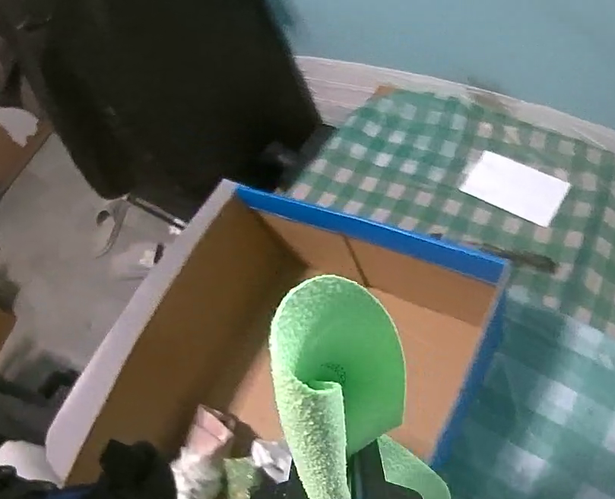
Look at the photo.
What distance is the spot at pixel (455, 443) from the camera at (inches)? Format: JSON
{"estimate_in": 12.4}
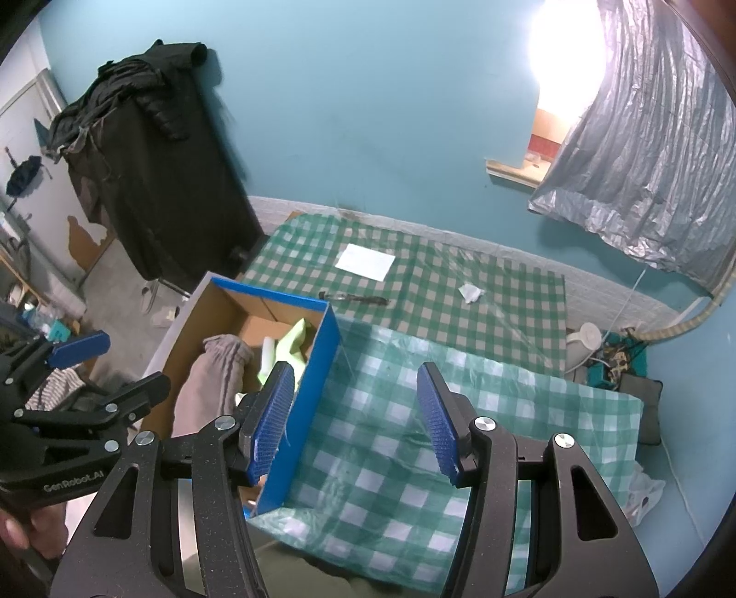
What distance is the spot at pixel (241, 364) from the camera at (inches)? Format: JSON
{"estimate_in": 16.5}
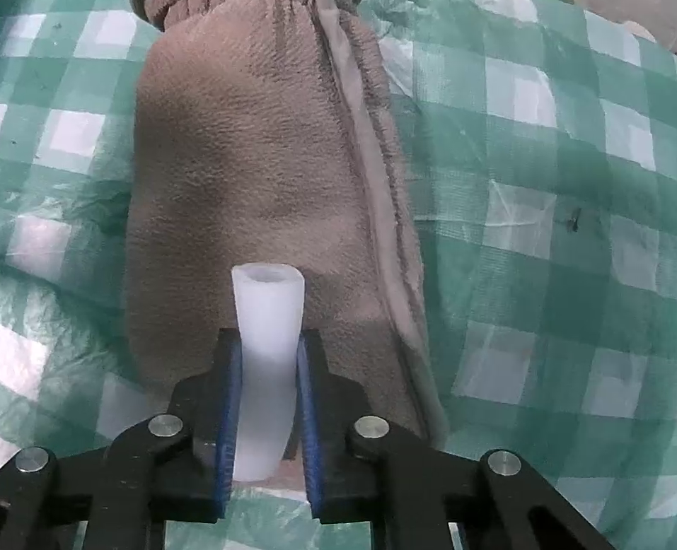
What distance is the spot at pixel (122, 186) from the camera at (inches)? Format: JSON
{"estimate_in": 6.6}
